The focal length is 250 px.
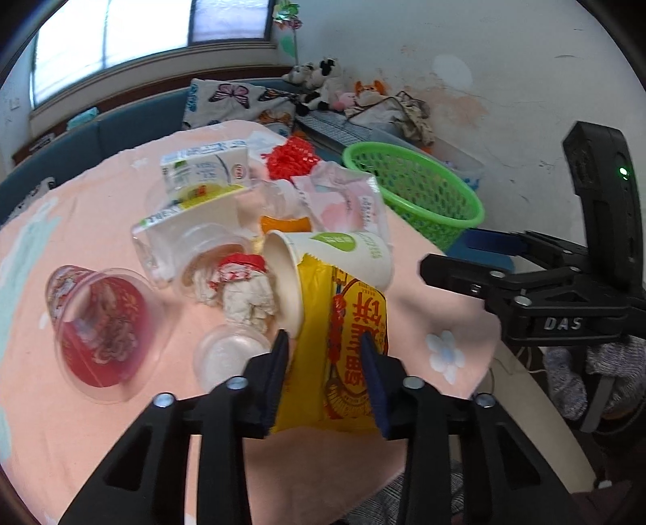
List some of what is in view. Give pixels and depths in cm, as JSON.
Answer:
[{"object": "yellow snack bag", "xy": [343, 343], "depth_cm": 11.7}, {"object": "crumpled tissue", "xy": [242, 295], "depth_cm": 15.0}]

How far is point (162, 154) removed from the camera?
37.7 cm

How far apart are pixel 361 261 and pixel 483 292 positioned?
0.083m

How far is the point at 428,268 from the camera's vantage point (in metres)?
0.132

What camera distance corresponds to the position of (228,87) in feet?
2.936

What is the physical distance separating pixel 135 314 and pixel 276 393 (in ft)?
0.486

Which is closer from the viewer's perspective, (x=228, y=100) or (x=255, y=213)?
(x=255, y=213)

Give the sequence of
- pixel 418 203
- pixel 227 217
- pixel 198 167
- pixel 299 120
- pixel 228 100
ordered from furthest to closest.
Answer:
pixel 299 120
pixel 228 100
pixel 418 203
pixel 198 167
pixel 227 217

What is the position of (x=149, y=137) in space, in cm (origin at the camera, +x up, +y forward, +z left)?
(67.1, 86.0, 84.2)

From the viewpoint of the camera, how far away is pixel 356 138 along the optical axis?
995 mm

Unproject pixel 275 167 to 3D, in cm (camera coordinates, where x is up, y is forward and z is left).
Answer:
(13.8, 29.6, 5.9)

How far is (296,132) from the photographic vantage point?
1.174 metres

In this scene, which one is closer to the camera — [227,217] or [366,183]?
[227,217]

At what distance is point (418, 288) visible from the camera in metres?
0.234

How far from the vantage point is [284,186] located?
237 mm

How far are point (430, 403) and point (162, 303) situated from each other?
0.207 m

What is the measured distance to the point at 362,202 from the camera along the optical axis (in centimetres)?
27.4

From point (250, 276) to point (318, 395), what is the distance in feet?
0.276
